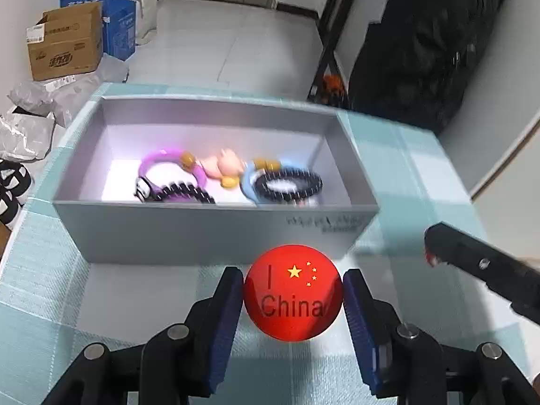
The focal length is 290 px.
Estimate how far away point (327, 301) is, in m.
0.114
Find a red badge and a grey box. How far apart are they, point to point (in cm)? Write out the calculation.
Red badge: pixel (292, 285), depth ≈ 11.7 cm
Grey box: pixel (112, 228), depth ≈ 13.0 cm
Gap across the image ≈ 9.6 cm
Depth gap = 13.0 − 11.7 = 1.3 cm
Distance = √(gap across the image² + depth gap²) = √(9.6² + 1.3²) = 9.7 cm
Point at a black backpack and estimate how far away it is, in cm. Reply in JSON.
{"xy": [415, 65], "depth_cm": 42.0}
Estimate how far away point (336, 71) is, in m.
1.241
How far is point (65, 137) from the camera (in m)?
0.204
